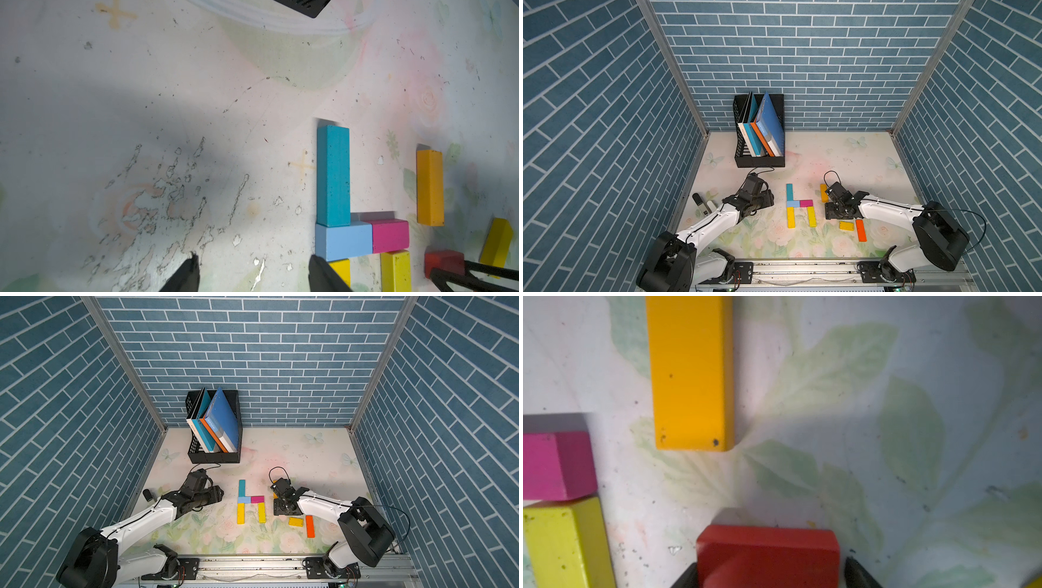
Could you estimate how far the red block at [769, 567] is from the fingertips of the gripper? I need it in inches. Tell me briefly.
The gap between the jaw tips and the red block at [769, 567] is about 0.6 inches.
